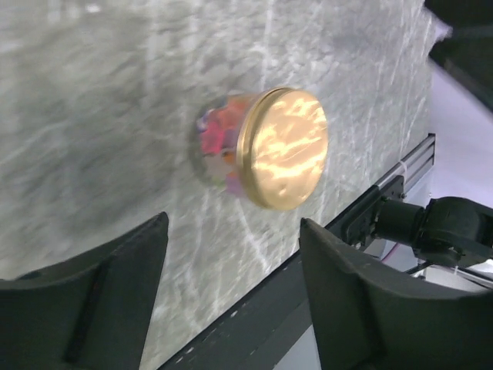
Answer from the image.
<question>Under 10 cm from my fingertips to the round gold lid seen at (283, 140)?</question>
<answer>Yes</answer>
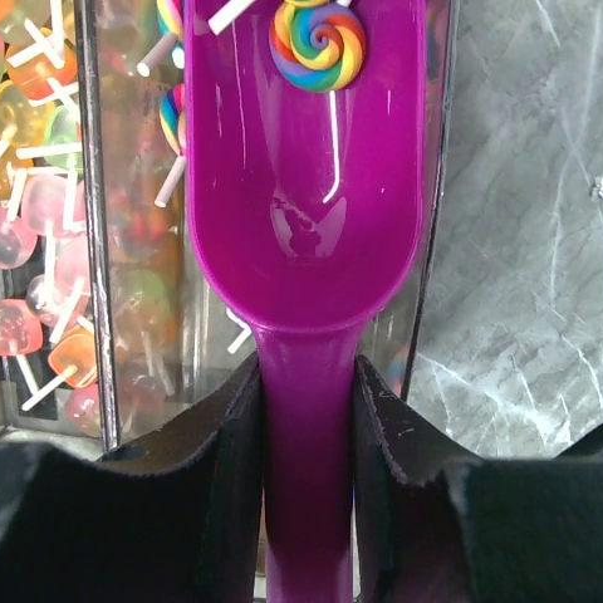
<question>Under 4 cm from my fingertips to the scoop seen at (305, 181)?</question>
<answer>No</answer>
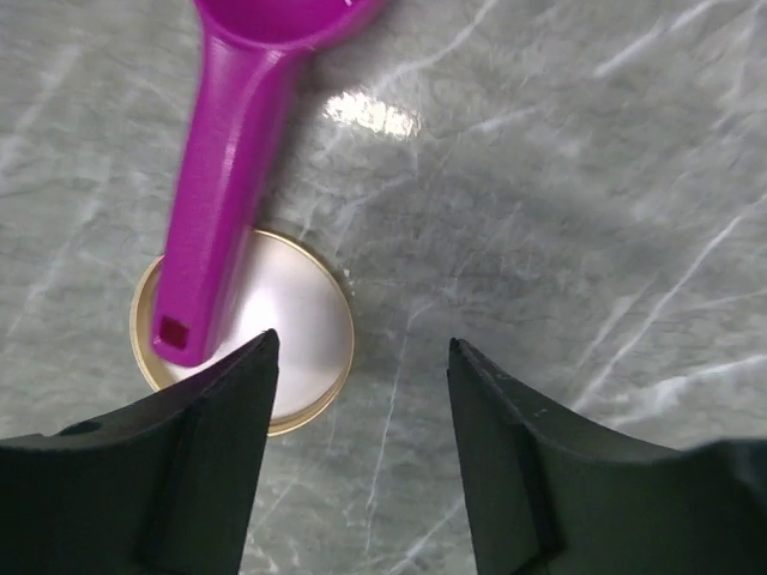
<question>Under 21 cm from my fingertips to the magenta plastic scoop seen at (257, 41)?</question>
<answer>Yes</answer>
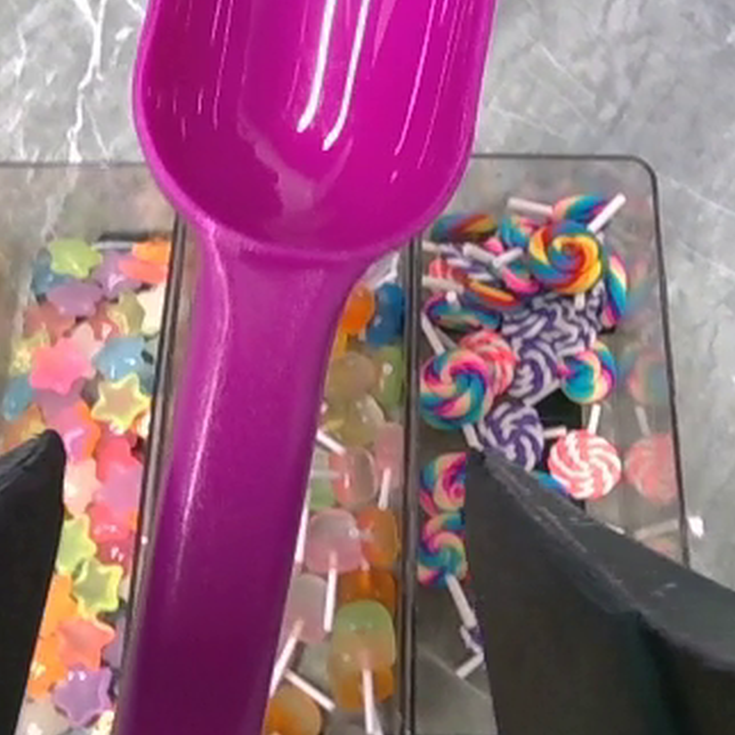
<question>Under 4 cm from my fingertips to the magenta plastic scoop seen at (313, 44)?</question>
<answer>No</answer>
